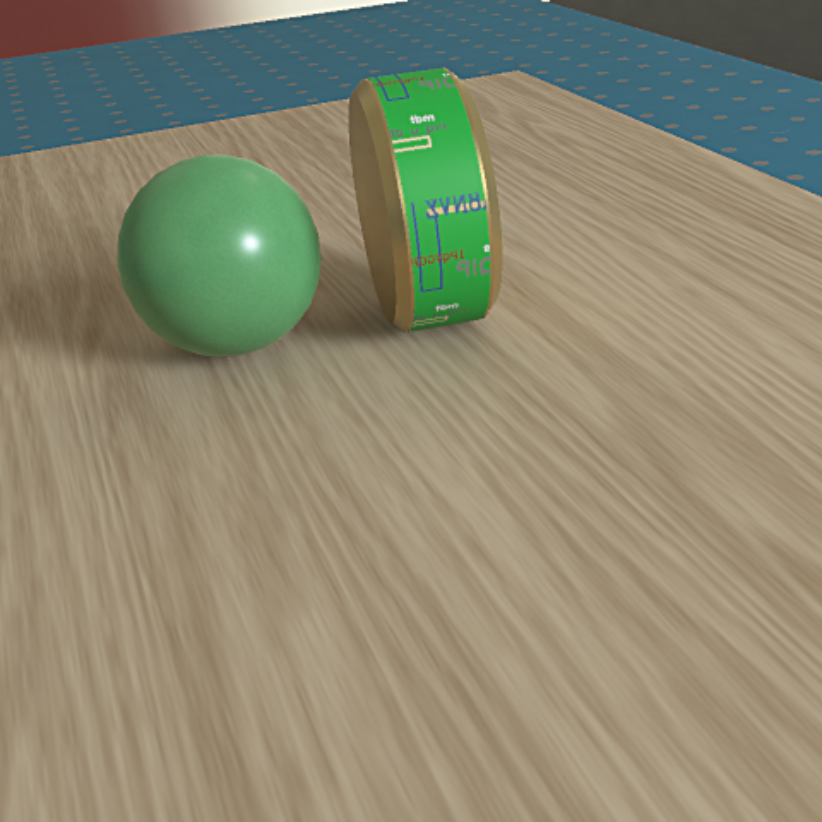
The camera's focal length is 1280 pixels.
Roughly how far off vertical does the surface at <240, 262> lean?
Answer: 13 degrees
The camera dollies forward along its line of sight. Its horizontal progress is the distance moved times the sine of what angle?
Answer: 64 degrees
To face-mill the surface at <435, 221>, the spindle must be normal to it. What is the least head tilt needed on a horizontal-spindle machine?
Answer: 9 degrees
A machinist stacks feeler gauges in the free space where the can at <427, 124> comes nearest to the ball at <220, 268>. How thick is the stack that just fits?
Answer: 1.9 centimeters
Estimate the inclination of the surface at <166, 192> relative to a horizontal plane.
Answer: 34 degrees
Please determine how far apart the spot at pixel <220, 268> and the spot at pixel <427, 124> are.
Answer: 7.8 centimeters
